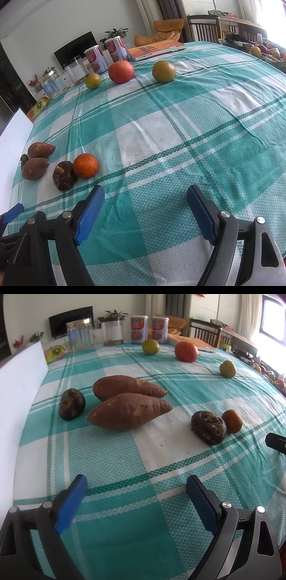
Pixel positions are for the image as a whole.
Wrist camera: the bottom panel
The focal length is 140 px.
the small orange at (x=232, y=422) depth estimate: 5.7 in
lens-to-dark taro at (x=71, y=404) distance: 5.8 in
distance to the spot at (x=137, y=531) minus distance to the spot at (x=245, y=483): -0.9 in
